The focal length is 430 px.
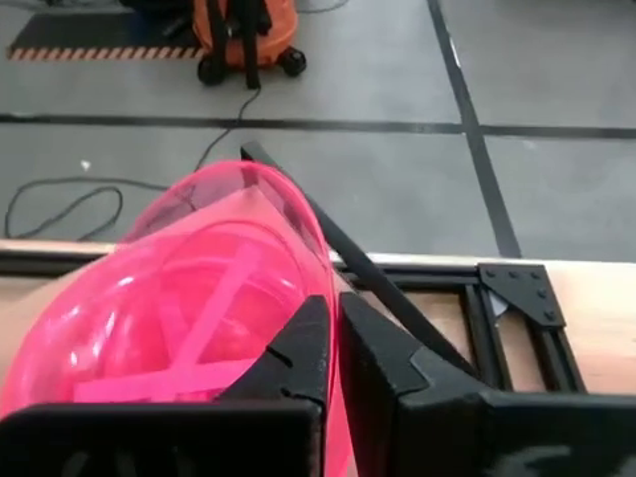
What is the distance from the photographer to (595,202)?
5.480 feet

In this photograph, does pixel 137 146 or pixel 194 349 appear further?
pixel 137 146

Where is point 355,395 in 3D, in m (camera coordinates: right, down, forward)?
(0.007, 0.030, 0.083)

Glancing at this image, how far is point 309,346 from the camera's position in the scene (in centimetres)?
7.5

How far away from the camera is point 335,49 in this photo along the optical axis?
230.2 centimetres

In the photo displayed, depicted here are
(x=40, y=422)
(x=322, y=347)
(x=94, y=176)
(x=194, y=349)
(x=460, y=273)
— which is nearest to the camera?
(x=40, y=422)

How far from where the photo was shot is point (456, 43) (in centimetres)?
237.7

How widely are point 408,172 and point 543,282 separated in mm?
1361

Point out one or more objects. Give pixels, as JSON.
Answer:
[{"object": "translucent pink plate", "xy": [178, 305]}]

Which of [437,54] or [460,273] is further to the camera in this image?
[437,54]

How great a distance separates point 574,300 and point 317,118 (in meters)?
1.64

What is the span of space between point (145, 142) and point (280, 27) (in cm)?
81.3

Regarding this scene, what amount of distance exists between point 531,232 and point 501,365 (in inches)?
53.44

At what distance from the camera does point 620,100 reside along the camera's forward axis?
82.29 inches

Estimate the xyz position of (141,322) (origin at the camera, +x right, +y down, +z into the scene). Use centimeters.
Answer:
(-7.9, 3.8, 18.7)

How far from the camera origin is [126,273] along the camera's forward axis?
0.20m

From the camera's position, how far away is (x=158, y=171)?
69.46 inches

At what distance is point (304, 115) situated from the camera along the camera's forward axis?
1.94 meters
